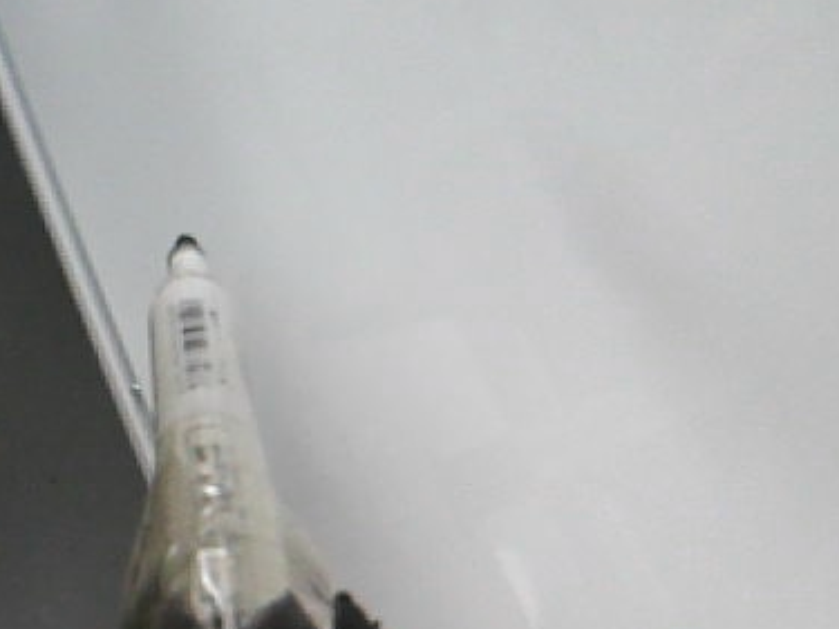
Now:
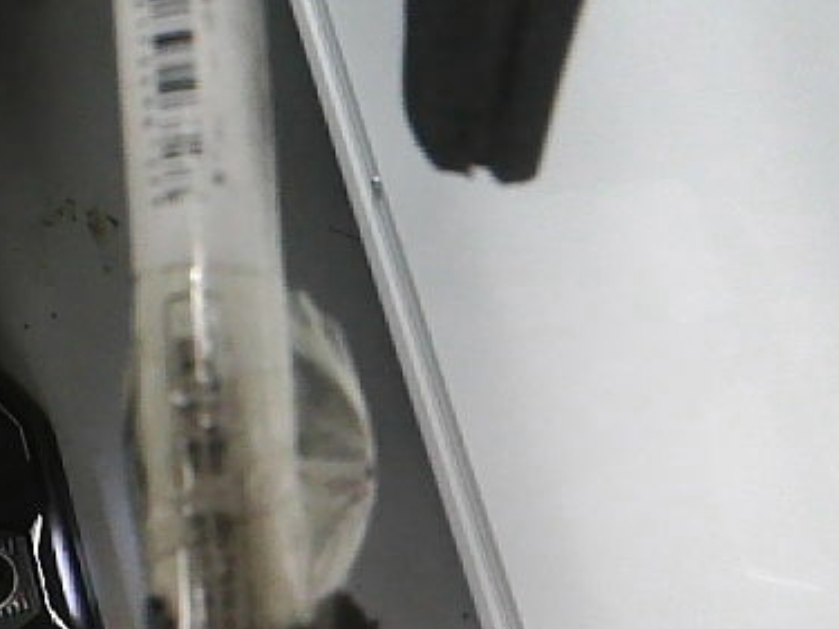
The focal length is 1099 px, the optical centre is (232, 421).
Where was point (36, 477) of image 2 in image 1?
out of view
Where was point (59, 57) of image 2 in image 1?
out of view
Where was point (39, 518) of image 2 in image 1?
out of view
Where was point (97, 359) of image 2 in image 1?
out of view
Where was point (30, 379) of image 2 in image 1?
out of view
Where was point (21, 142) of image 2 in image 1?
out of view
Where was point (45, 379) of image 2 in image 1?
out of view
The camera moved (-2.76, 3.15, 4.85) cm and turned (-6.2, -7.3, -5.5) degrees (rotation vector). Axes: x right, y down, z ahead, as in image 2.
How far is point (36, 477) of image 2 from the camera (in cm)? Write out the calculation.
In image 1: out of view, so can't triangulate
Estimated depth ≈ 98.6 cm
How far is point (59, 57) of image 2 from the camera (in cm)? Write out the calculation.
In image 1: out of view, so can't triangulate
Estimated depth ≈ 115.6 cm
